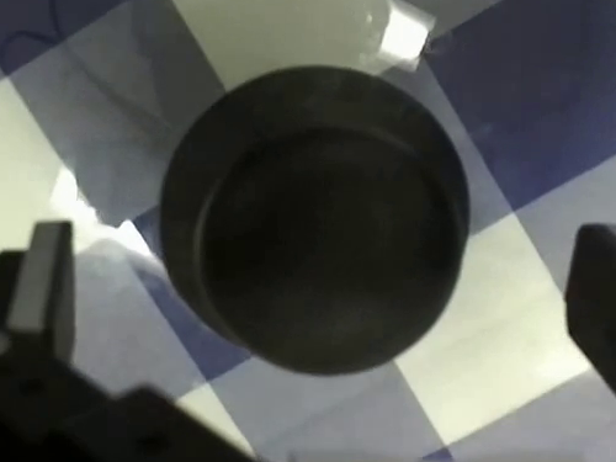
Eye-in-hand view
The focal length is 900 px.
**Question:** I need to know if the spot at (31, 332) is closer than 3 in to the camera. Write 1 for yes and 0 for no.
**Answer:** 0

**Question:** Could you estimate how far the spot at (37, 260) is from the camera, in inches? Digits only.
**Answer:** 5.4

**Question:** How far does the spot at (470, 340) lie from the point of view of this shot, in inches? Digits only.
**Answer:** 8.9

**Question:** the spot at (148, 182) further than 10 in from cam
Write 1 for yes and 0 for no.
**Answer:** 0

